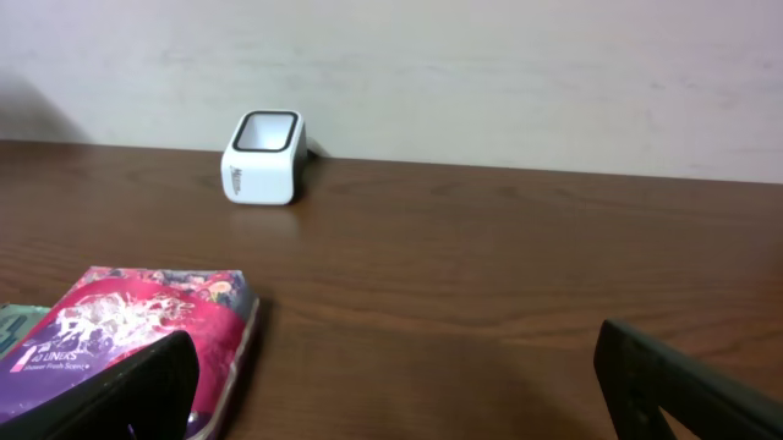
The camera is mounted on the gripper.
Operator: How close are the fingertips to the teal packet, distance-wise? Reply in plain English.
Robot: approx 32 cm
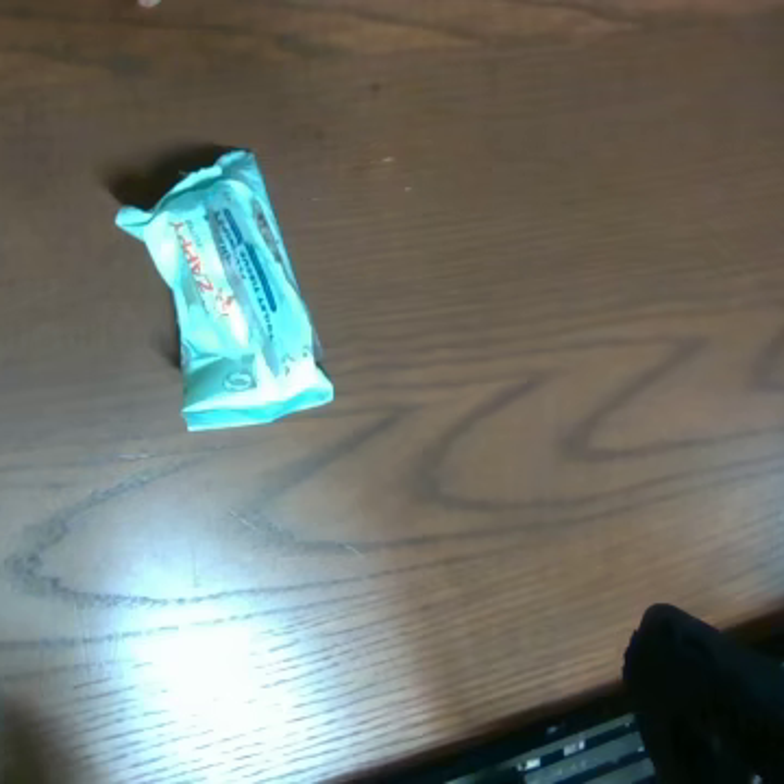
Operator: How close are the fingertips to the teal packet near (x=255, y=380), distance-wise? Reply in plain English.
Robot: approx 22 cm
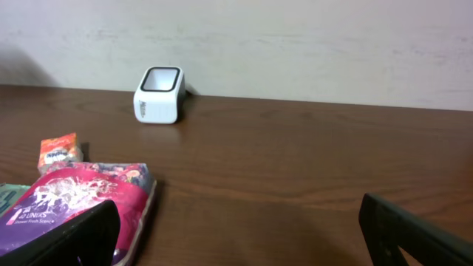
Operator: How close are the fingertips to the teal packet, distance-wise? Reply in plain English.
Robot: approx 32 cm
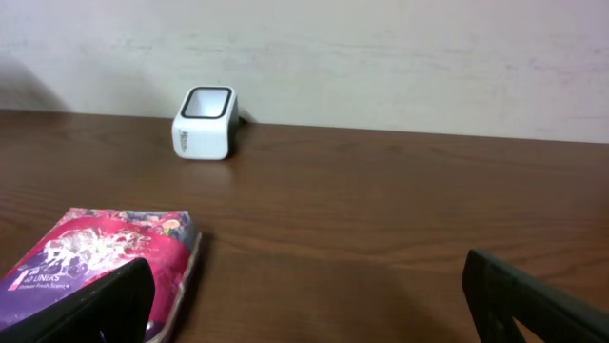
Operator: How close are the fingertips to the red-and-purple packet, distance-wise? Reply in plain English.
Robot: approx 23 cm
